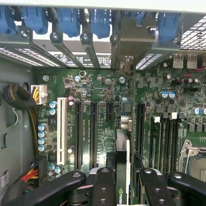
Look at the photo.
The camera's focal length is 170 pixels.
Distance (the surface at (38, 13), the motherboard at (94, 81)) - 0.129 meters
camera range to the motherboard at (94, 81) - 0.226 meters
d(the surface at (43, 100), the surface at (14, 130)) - 0.046 meters
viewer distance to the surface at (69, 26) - 0.104 meters
